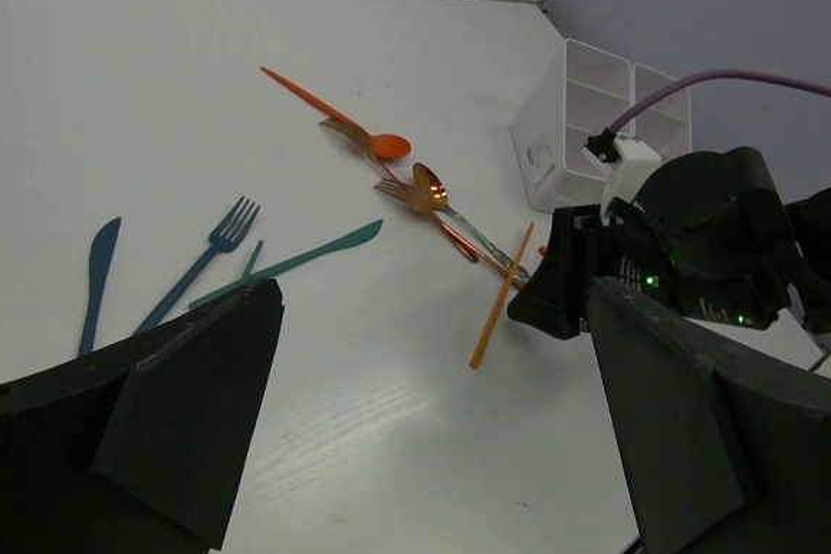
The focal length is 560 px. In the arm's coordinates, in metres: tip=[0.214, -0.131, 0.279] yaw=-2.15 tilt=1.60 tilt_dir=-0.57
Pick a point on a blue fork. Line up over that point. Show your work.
Blue fork: pixel (232, 229)
Spot straight below the gripper: (252, 519)
Offset right in the image ≈ -0.063 m
Offset up in the image ≈ 0.204 m
Image right, in the arm's axes = (cos(yaw), sin(yaw)) = (cos(-2.15), sin(-2.15)) = (-0.547, -0.837)
Image up, in the arm's axes = (-sin(yaw), cos(yaw)) = (0.837, -0.547)
Move = offset right × image right + offset up × image up = -0.063 × (-0.547, -0.837) + 0.204 × (0.837, -0.547) = (0.205, -0.059) m
Target = tip + move = (0.214, -0.131) + (0.205, -0.059) = (0.419, -0.190) m
Length of the move = √(0.205² + (-0.059)²) = 0.213 m
Lined up to begin with (within 0.02 m)? 0.213 ≥ 0.02, so no
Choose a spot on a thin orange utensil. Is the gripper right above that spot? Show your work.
Thin orange utensil: pixel (478, 351)
Spot straight below the gripper: (252, 519)
Offset right in the image ≈ 0.156 m
Offset up in the image ≈ 0.146 m
Image right, in the arm's axes = (cos(yaw), sin(yaw)) = (cos(-2.15), sin(-2.15)) = (-0.547, -0.837)
Image up, in the arm's axes = (-sin(yaw), cos(yaw)) = (0.837, -0.547)
Move = offset right × image right + offset up × image up = 0.156 × (-0.547, -0.837) + 0.146 × (0.837, -0.547) = (0.037, -0.210) m
Target = tip + move = (0.214, -0.131) + (0.037, -0.210) = (0.251, -0.341) m
Length of the move = √(0.037² + (-0.210)²) = 0.213 m
Lined up (within 0.02 m)? 0.213 ≥ 0.02, so no
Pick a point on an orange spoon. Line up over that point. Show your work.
Orange spoon: pixel (388, 148)
Spot straight below the gripper: (252, 519)
Offset right in the image ≈ 0.055 m
Offset up in the image ≈ 0.342 m
Image right, in the arm's axes = (cos(yaw), sin(yaw)) = (cos(-2.15), sin(-2.15)) = (-0.547, -0.837)
Image up, in the arm's axes = (-sin(yaw), cos(yaw)) = (0.837, -0.547)
Move = offset right × image right + offset up × image up = 0.055 × (-0.547, -0.837) + 0.342 × (0.837, -0.547) = (0.256, -0.233) m
Target = tip + move = (0.214, -0.131) + (0.256, -0.233) = (0.470, -0.364) m
Length of the move = √(0.256² + (-0.233)²) = 0.346 m
Lined up to begin with (within 0.02 m)? 0.346 ≥ 0.02, so no
